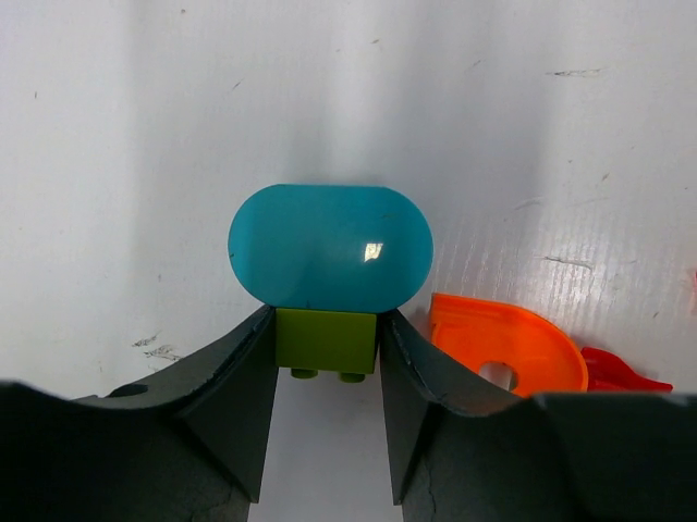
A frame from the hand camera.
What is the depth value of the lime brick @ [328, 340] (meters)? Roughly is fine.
0.13m

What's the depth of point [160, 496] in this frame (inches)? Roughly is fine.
2in

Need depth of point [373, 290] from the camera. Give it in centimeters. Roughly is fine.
12cm

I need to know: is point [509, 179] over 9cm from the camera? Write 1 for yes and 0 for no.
1

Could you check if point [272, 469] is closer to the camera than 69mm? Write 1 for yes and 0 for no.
0

